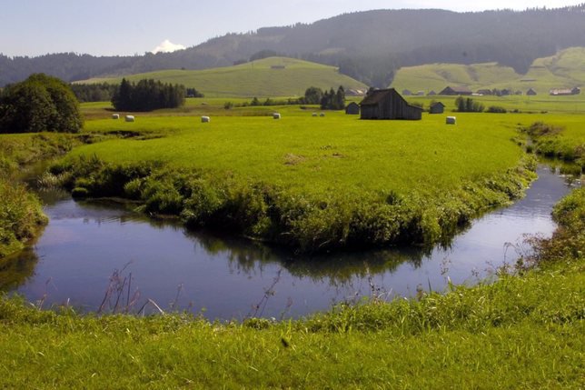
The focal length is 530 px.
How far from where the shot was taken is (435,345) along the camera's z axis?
33.3ft

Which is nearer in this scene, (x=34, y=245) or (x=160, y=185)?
(x=34, y=245)

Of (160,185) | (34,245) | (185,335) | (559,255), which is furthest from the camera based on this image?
(160,185)

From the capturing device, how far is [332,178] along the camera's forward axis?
2973 cm

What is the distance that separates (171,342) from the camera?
35.6 feet

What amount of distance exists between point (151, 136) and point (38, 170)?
637 inches

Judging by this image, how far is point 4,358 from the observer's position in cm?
991

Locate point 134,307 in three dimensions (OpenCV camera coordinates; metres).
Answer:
(-4.93, 3.53, 16.47)

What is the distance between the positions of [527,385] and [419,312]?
12.2 ft

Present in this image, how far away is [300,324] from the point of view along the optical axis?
41.3ft

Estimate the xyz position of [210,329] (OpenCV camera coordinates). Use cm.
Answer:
(-191, 312, 1220)

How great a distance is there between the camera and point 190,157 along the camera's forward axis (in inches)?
1474

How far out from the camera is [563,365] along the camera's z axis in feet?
29.7

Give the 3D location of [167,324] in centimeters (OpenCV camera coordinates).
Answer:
(-305, 315, 1284)

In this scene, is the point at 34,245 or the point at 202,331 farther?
the point at 34,245

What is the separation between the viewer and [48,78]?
7044cm

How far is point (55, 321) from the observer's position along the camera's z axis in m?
12.9

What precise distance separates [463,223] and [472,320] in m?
17.2

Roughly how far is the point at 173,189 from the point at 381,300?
65.6 feet

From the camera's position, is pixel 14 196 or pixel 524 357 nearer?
pixel 524 357

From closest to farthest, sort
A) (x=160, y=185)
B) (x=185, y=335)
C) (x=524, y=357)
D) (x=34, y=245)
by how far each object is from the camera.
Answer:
1. (x=524, y=357)
2. (x=185, y=335)
3. (x=34, y=245)
4. (x=160, y=185)

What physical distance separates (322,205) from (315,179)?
15.2 ft

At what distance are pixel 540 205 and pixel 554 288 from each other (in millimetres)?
21226
